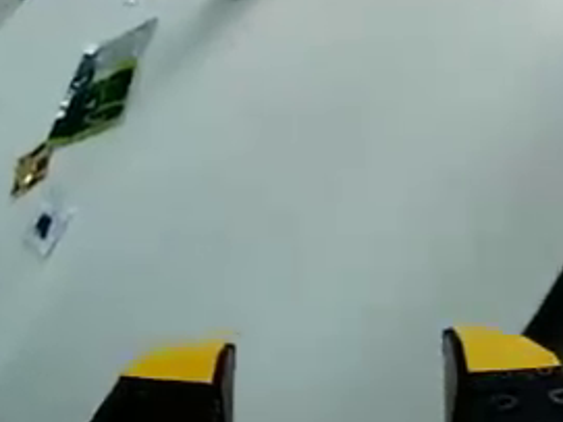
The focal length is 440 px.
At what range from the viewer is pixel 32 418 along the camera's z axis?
0.928ft

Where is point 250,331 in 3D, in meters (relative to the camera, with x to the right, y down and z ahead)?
(-0.019, 0.069, 0.246)

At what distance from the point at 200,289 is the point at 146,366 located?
0.580 feet

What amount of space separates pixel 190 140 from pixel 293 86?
0.092m

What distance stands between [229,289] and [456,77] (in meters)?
0.196

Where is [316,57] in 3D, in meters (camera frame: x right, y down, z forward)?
(0.026, -0.117, 0.323)

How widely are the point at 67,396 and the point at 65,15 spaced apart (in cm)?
61.9

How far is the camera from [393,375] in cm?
20.2

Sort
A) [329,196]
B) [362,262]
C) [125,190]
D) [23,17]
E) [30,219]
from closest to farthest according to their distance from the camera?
[362,262], [329,196], [125,190], [30,219], [23,17]

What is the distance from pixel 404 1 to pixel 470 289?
0.236 metres

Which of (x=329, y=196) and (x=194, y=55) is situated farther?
(x=194, y=55)

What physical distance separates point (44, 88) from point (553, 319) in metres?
0.602

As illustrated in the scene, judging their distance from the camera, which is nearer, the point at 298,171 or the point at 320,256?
the point at 320,256

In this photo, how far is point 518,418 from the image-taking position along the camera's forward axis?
0.070 m

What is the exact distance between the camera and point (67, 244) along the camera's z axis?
34.8 centimetres

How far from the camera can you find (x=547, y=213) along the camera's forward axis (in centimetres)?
20.0

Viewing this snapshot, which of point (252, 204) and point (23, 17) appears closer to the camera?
point (252, 204)

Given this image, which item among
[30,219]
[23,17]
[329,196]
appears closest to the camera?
[329,196]

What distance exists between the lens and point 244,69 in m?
0.352

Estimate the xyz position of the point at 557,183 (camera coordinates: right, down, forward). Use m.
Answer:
(0.147, -0.010, 0.203)

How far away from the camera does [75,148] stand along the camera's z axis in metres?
0.409

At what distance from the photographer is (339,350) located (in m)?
0.220

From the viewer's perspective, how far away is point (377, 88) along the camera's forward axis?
0.284 meters
